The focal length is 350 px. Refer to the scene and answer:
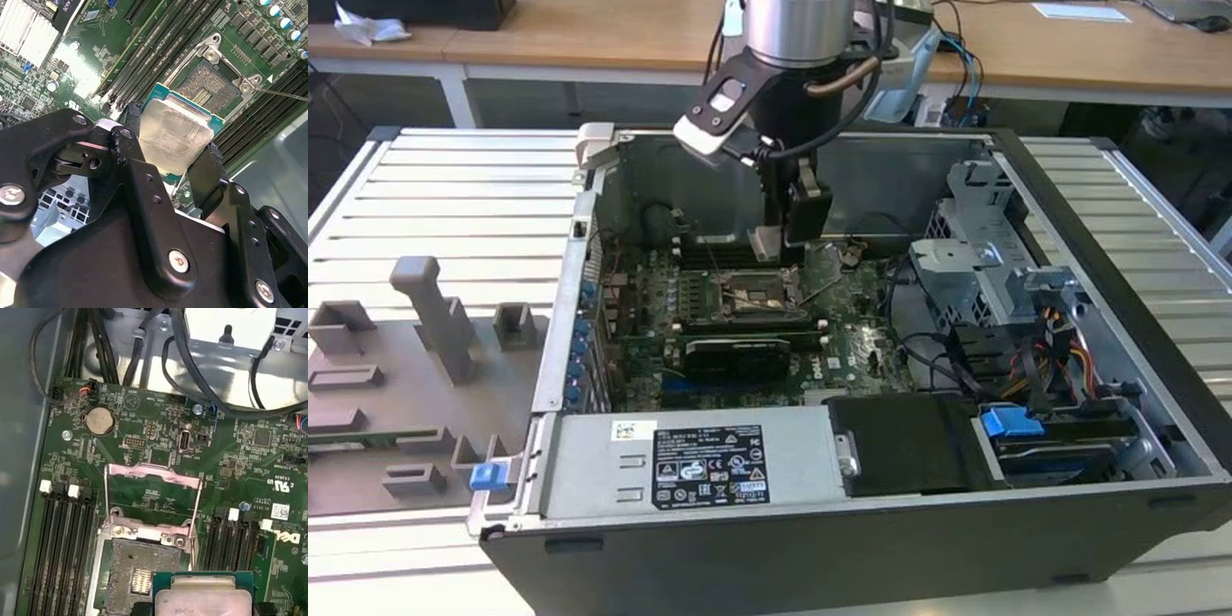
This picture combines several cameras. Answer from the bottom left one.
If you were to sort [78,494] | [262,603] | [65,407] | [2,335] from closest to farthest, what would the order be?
[262,603] → [2,335] → [78,494] → [65,407]

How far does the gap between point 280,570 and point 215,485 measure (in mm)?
81

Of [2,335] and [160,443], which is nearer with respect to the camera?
[2,335]

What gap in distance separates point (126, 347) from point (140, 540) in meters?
0.15

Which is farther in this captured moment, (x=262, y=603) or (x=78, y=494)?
(x=78, y=494)

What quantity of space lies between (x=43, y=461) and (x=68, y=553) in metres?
0.07

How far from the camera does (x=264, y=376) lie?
277 mm

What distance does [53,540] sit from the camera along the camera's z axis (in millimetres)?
264

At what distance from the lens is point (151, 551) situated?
0.839ft

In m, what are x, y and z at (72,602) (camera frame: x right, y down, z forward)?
(-0.060, 0.104, 0.258)

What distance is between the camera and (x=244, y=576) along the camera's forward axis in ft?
0.51

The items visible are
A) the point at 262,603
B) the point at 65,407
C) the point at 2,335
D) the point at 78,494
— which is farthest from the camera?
the point at 65,407

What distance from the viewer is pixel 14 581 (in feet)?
0.86

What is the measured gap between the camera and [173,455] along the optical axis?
0.27m

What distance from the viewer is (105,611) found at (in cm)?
25.7

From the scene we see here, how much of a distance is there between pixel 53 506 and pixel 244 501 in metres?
0.14

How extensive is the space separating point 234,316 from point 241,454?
4.19 inches

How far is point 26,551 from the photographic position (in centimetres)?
26.7

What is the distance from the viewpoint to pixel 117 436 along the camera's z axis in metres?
0.27

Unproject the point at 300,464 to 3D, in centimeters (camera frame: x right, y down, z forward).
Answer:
(11.1, 0.2, 25.7)

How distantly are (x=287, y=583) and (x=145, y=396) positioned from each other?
6.97 inches

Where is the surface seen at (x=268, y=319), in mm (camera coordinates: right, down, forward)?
(61, -75, 184)
